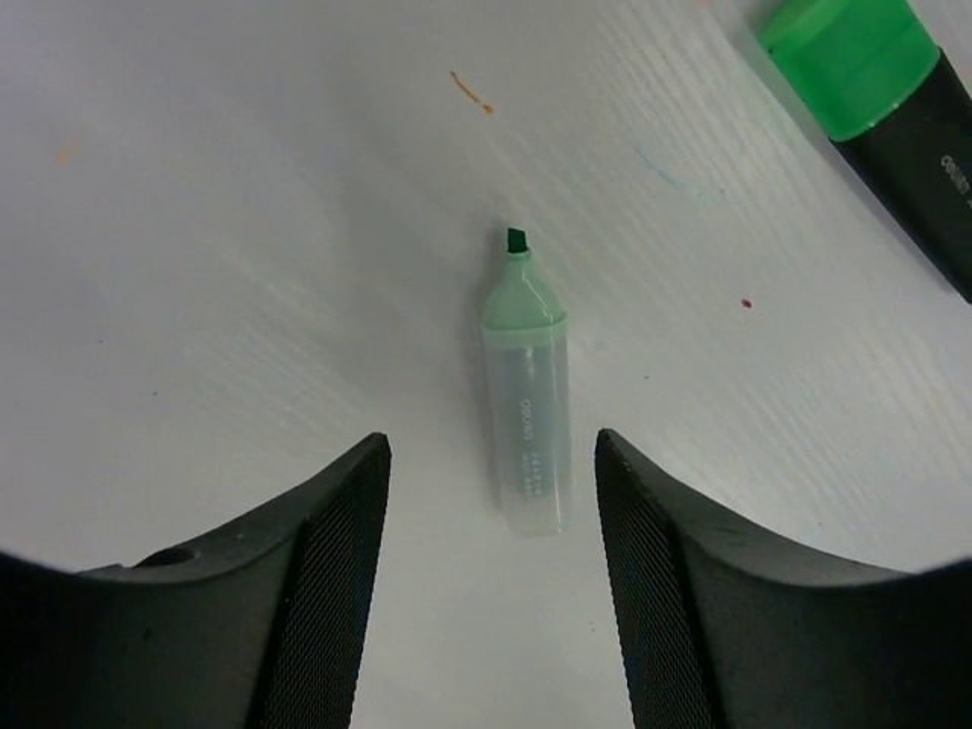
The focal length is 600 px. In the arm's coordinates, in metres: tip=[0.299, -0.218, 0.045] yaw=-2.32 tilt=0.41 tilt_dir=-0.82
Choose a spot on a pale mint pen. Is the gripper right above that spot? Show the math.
Pale mint pen: at (524, 319)
Going straight down, the gripper lands at: (486, 377)
Gap right in the picture ≈ 0.011 m
Gap up in the picture ≈ 0.020 m
Picture right, in the arm's axes = (cos(yaw), sin(yaw)) = (cos(-2.32), sin(-2.32)) = (-0.681, -0.732)
Picture up, in the arm's axes = (-sin(yaw), cos(yaw)) = (0.732, -0.681)
Move = gap right × picture right + gap up × picture up = 0.011 × (-0.681, -0.732) + 0.020 × (0.732, -0.681) = (0.007, -0.022) m
Goal = tip + move = (0.299, -0.218) + (0.007, -0.022) = (0.306, -0.240) m
Distance to move = √(0.007² + (-0.022)²) = 0.023 m
Lined up (within 0.02 m)? 0.023 ≥ 0.02, so no
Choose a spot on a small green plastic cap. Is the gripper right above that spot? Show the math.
Small green plastic cap: at (855, 56)
Going straight down, the gripper lands at: (486, 377)
Gap right in the picture ≈ 0.082 m
Gap up in the picture ≈ 0.085 m
Picture right, in the arm's axes = (cos(yaw), sin(yaw)) = (cos(-2.32), sin(-2.32)) = (-0.681, -0.732)
Picture up, in the arm's axes = (-sin(yaw), cos(yaw)) = (0.732, -0.681)
Move = gap right × picture right + gap up × picture up = 0.082 × (-0.681, -0.732) + 0.085 × (0.732, -0.681) = (0.006, -0.118) m
Goal = tip + move = (0.299, -0.218) + (0.006, -0.118) = (0.305, -0.336) m
Distance to move = √(0.006² + (-0.118)²) = 0.118 m
Lined up (within 0.02 m)? 0.118 ≥ 0.02, so no
